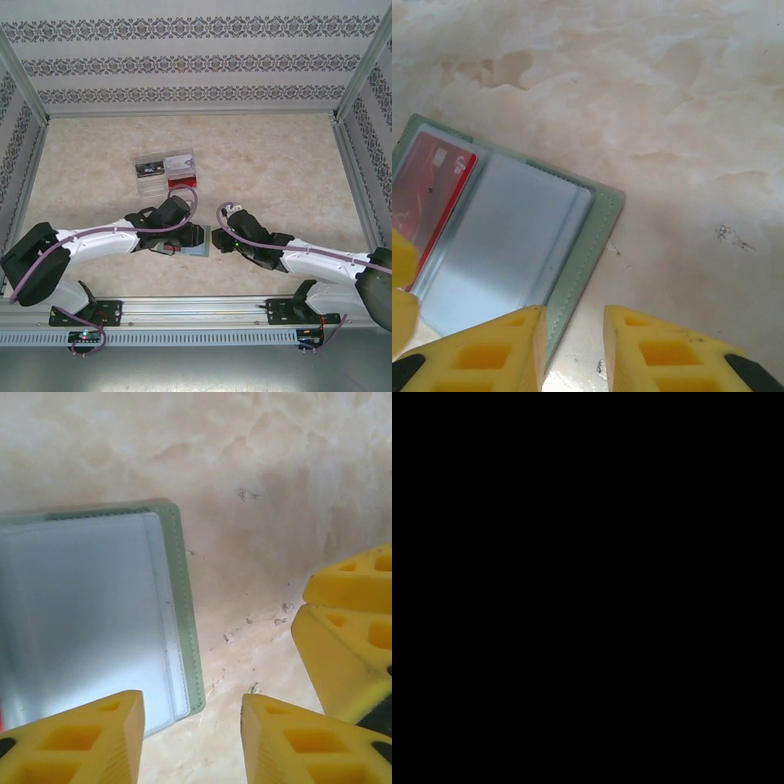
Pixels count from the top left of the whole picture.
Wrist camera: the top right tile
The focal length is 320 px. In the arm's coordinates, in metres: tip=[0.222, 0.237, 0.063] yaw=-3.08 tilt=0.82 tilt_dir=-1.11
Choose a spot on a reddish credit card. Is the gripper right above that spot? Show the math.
Reddish credit card: at (426, 200)
Where the gripper would land: (621, 311)
Offset right in the image ≈ -0.111 m
Offset up in the image ≈ 0.060 m
Image right, in the arm's axes = (cos(yaw), sin(yaw)) = (cos(-3.08), sin(-3.08)) = (-0.998, -0.062)
Image up, in the arm's axes = (-sin(yaw), cos(yaw)) = (0.062, -0.998)
Move = offset right · image right + offset up · image up = -0.111 · (-0.998, -0.062) + 0.060 · (0.062, -0.998) = (0.114, -0.053) m
New position = tip + move = (0.222, 0.237) + (0.114, -0.053) = (0.336, 0.184) m
Length of the move = √(0.114² + (-0.053)²) = 0.126 m
Lined up (within 0.02 m)? 0.126 ≥ 0.02, so no
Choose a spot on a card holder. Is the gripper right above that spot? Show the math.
Card holder: at (524, 245)
Where the gripper would land: (621, 311)
Offset right in the image ≈ -0.044 m
Offset up in the image ≈ 0.031 m
Image right, in the arm's axes = (cos(yaw), sin(yaw)) = (cos(-3.08), sin(-3.08)) = (-0.998, -0.062)
Image up, in the arm's axes = (-sin(yaw), cos(yaw)) = (0.062, -0.998)
Move = offset right · image right + offset up · image up = -0.044 · (-0.998, -0.062) + 0.031 · (0.062, -0.998) = (0.046, -0.028) m
New position = tip + move = (0.222, 0.237) + (0.046, -0.028) = (0.268, 0.209) m
Length of the move = √(0.046² + (-0.028)²) = 0.054 m
Lined up (within 0.02 m)? 0.054 ≥ 0.02, so no
